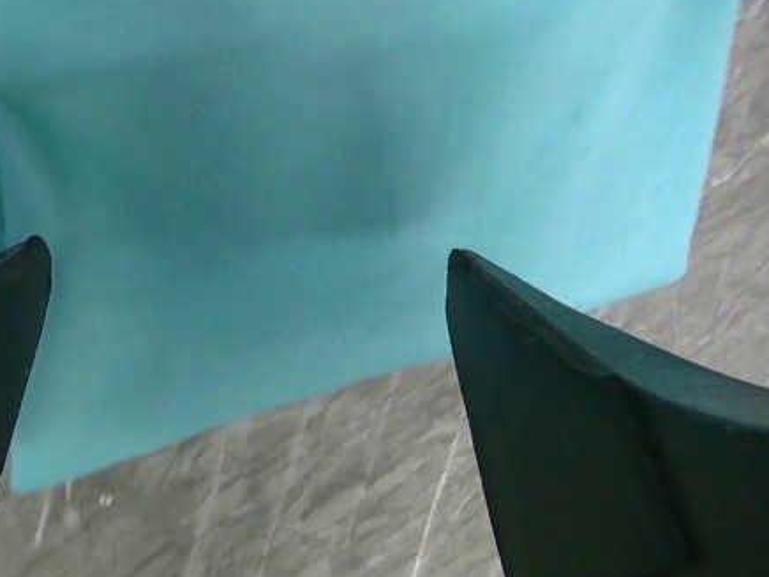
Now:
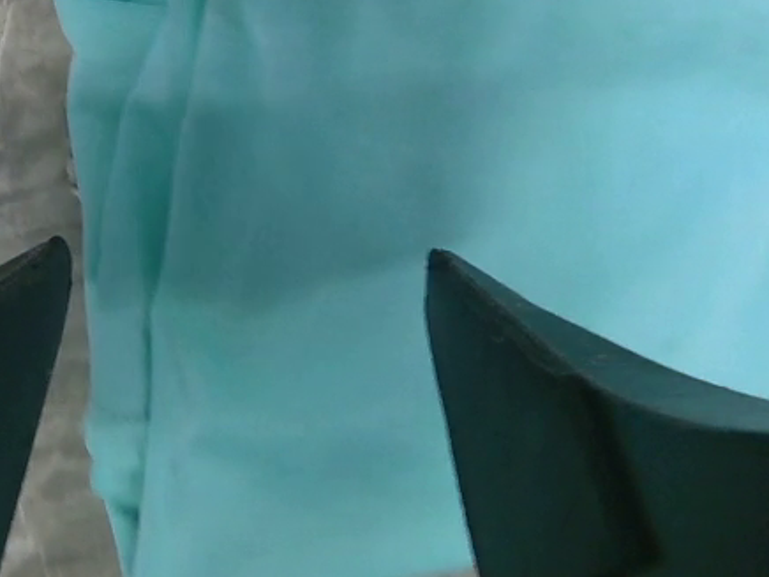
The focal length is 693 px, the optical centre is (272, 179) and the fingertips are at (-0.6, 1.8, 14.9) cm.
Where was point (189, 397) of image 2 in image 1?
[52, 207]
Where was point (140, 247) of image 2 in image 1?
out of view
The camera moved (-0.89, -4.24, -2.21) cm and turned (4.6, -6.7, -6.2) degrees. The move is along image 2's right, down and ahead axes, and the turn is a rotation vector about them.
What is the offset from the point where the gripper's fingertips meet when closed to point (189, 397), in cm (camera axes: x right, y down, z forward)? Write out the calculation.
Same point in image 1: (52, 207)
Lens distortion: small
With the camera's turn undone = (52, 207) rotated by (-4.6, 6.7, 6.2) degrees = (133, 242)
Disparity in y = 242 − 397 = -155 px
Pixels from centre = 242 − 179 = 63 px
Depth = (focal length × move down − pixels from centre × move ahead) ÷ disparity = (693 × (-4.24) − 63 × (-2.21)) ÷ (-155) = (-2938.32 − (-139.23)) ÷ (-155) = -2799.09 ÷ (-155) = 18.1 cm
Right of the camera = (x − centre x) × depth ÷ focal length = (189 − 272) × 18.1 ÷ 693 = -2.2 cm
Down from the camera = (y − centre y) × depth ÷ focal length = (397 − 179) × 18.1 ÷ 693 = 5.7 cm
From the fingertips = (right, down, depth) − fingertips = (-2.2, 5.7, 18.1) − (-0.6, 1.8, 14.9) = (-1.6, 3.9, 3.2) cm
Between the fingers? no
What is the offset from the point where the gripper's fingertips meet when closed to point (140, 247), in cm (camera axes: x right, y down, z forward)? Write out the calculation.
Same point in image 1: out of view, so can't triangulate
Estimated depth ≈ 16.2 cm
Right of the camera = (x − centre x) × depth ÷ focal length = (140 − 272) × 16.2 ÷ 693 = -3.1 cm
Down from the camera = (y − centre y) × depth ÷ focal length = (247 − 179) × 16.2 ÷ 693 = 1.6 cm
From the fingertips = (right, down, depth) − fingertips = (-3.1, 1.6, 16.2) − (-0.6, 1.8, 14.9) = (-2.5, -0.2, 1.3) cm
Between the fingers? maybe
